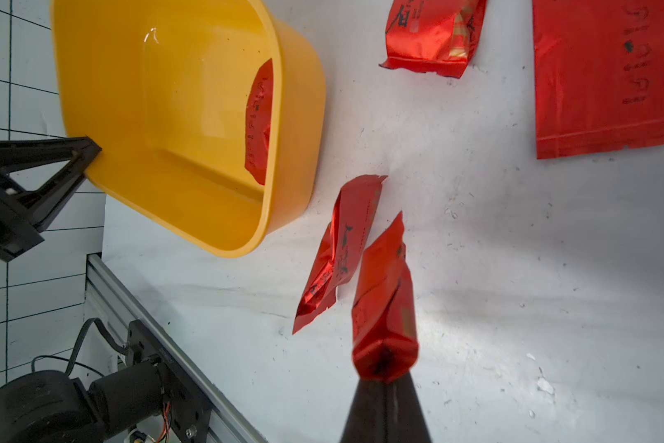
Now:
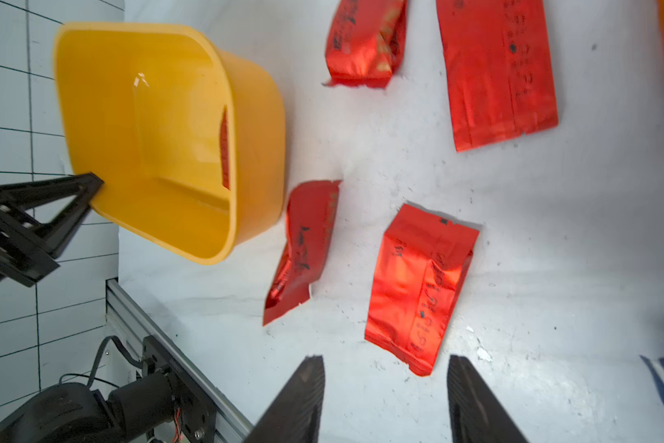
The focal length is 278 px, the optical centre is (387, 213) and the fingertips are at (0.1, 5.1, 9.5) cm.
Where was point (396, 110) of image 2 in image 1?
[462, 104]
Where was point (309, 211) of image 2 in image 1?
[354, 209]
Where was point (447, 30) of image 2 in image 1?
[542, 17]
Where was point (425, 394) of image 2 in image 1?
[469, 420]
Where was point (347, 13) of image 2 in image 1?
out of view
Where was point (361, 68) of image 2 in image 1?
[428, 51]
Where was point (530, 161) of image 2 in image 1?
[628, 179]
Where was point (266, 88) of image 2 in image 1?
[311, 63]
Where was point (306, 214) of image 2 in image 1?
[352, 212]
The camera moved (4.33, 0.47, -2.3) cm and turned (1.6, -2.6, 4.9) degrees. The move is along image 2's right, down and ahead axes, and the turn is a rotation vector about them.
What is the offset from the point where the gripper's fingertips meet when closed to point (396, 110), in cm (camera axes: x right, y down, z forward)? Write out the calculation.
In image 1: (462, 104)
Lens distortion: small
Corrected for the turn = (462, 104) rotated by (-1.6, 2.6, -4.9) degrees = (465, 105)
Shift in x = 465 − 396 = 69 px
Pixels from centre = 465 − 387 = 78 px
Depth = (focal length × move right − pixels from centre × move ahead) ÷ shift = (278 × 4.33 − 78 × (-2.3)) ÷ 69 = (1203.74 − (-179.4)) ÷ 69 = 1383.14 ÷ 69 = 20.0 cm
Right of the camera ≈ 0.6 cm
Down from the camera ≈ -6.9 cm
From the fingertips = (right, down, depth) − fingertips = (0.6, -6.9, 20.0) − (0.1, 5.1, 9.5) = (0.5, -12.0, 10.5) cm
Between the fingers? no
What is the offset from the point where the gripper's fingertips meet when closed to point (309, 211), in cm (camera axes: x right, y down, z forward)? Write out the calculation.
In image 1: (354, 209)
Lens distortion: small
Corrected for the turn = (354, 209) rotated by (-1.6, 2.6, -4.9) degrees = (367, 219)
Shift in x = 367 − 309 = 58 px
Pixels from centre = 367 − 387 = -20 px
Depth = (focal length × move right − pixels from centre × move ahead) ÷ shift = (278 × 4.33 − (-20) × (-2.3)) ÷ 58 = (1203.74 − 46) ÷ 58 = 1157.74 ÷ 58 = 20.0 cm
Right of the camera = (x − centre x) × depth ÷ focal length = (309 − 387) × 20.0 ÷ 278 = -5.6 cm
Down from the camera = (y − centre y) × depth ÷ focal length = (211 − 213) × 20.0 ÷ 278 = -0.1 cm
From the fingertips = (right, down, depth) − fingertips = (-5.6, -0.1, 20.0) − (0.1, 5.1, 9.5) = (-5.7, -5.2, 10.5) cm
Between the fingers? no
